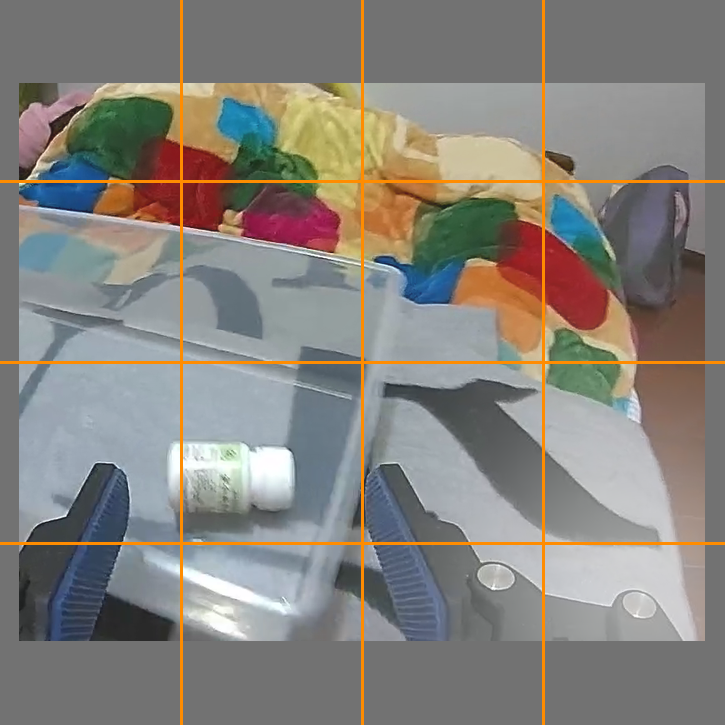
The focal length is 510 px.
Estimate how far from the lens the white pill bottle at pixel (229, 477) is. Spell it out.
Nineteen centimetres
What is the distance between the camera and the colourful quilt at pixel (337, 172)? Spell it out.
Seventy-six centimetres
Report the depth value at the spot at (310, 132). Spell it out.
Seventy-five centimetres
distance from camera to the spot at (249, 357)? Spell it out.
Twenty-eight centimetres
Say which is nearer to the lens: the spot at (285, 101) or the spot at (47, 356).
The spot at (47, 356)
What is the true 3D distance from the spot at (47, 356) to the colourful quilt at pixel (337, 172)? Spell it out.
Sixty centimetres
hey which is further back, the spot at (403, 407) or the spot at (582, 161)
The spot at (582, 161)
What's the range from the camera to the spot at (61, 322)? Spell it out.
Twenty-seven centimetres
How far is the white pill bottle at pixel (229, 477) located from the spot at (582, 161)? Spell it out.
One hundred seventy-six centimetres
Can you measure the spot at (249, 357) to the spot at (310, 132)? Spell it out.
Fifty-nine centimetres
